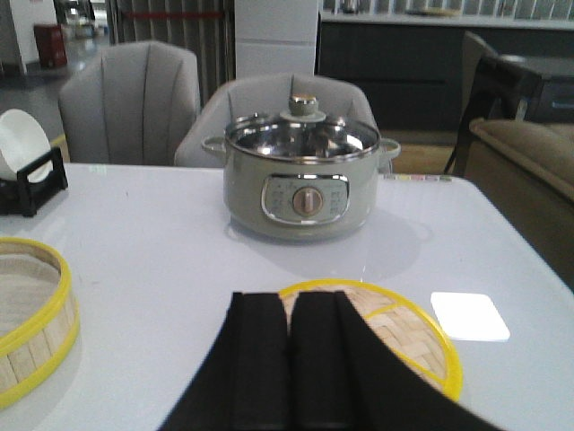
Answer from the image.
(1) Is the spot at 493,107 or the spot at 172,185 the nearer one?
Solution: the spot at 172,185
(2) Is the spot at 353,167 nearer than 4 feet to the camera or not? Answer yes or no.
Solution: yes
(3) Depth check: is the spot at 153,153 in front of the spot at 363,117 from the camera's point of view? Answer yes or no.
Solution: no
(4) Find the real distance, not the image one, between the spot at 86,142 and the spot at 529,69.
Solution: 5.6 feet
(5) Distance of the spot at 529,69 from the lens?
Solution: 5.8 feet
